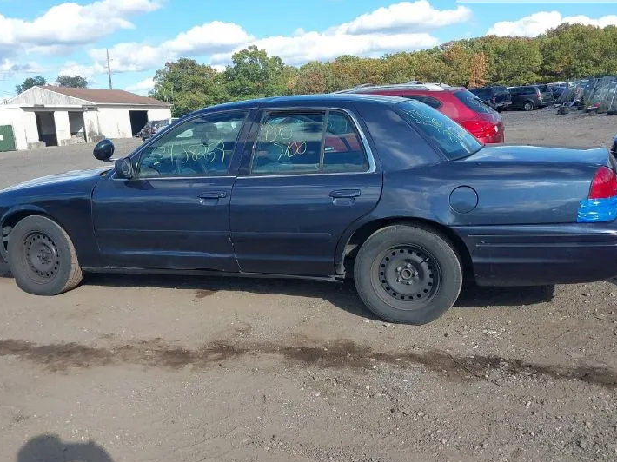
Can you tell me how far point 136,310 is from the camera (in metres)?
5.14

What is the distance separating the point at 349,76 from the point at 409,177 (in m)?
51.4

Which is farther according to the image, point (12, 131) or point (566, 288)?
point (12, 131)

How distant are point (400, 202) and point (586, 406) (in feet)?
5.66

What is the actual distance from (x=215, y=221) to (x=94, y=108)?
50.4 metres

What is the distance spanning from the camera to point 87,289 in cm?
577

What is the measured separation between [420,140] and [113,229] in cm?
261

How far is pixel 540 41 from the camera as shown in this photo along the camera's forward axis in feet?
215

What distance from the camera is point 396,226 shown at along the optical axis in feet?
14.4

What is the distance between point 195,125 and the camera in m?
5.04

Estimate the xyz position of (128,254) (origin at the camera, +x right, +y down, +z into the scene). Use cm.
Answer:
(-152, 20, 516)

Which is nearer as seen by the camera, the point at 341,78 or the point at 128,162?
the point at 128,162

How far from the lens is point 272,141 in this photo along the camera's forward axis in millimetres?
4798

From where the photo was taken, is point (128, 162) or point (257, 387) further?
point (128, 162)

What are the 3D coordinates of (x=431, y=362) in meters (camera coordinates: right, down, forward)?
(0.78, 0.83, 3.93)

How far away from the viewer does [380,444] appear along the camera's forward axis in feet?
10.0

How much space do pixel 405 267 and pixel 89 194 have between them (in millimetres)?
2727

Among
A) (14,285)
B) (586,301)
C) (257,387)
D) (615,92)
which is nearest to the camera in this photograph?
(257,387)

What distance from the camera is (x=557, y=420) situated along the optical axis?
10.4ft

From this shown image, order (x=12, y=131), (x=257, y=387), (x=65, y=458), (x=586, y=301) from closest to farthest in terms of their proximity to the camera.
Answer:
(x=65, y=458)
(x=257, y=387)
(x=586, y=301)
(x=12, y=131)

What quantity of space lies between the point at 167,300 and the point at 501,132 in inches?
229

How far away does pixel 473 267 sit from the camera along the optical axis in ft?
14.1

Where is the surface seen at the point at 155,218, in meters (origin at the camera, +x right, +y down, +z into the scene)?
(-1.23, -0.10, 4.97)
